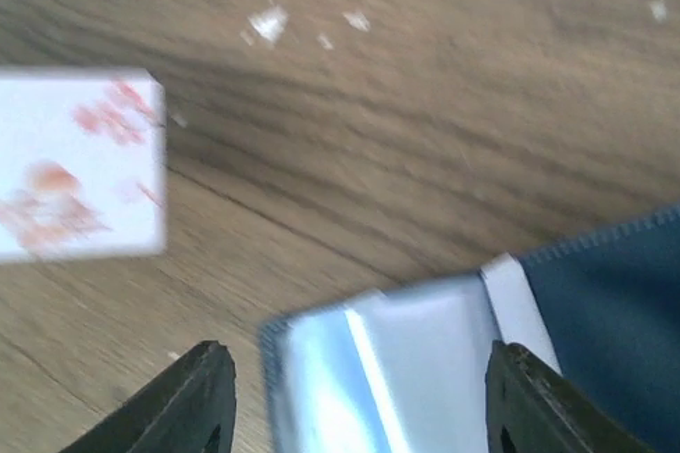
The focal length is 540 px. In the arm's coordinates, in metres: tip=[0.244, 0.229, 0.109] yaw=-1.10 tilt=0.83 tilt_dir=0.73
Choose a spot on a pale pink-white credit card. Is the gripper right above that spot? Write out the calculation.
Pale pink-white credit card: at (38, 164)
Where the gripper would land: (430, 377)
Error right in the image ≈ -0.096 m
Error up in the image ≈ 0.054 m
Image right, in the arm's axes = (cos(yaw), sin(yaw)) = (cos(-1.10), sin(-1.10)) = (0.454, -0.891)
Image up, in the arm's axes = (-sin(yaw), cos(yaw)) = (0.891, 0.454)
Move = error right × image right + error up × image up = -0.096 × (0.454, -0.891) + 0.054 × (0.891, 0.454) = (0.005, 0.110) m
New position = tip + move = (0.244, 0.229) + (0.005, 0.110) = (0.249, 0.339) m
Distance to move = √(0.005² + 0.110²) = 0.110 m
Lined up (within 0.02 m)? 0.110 ≥ 0.02, so no
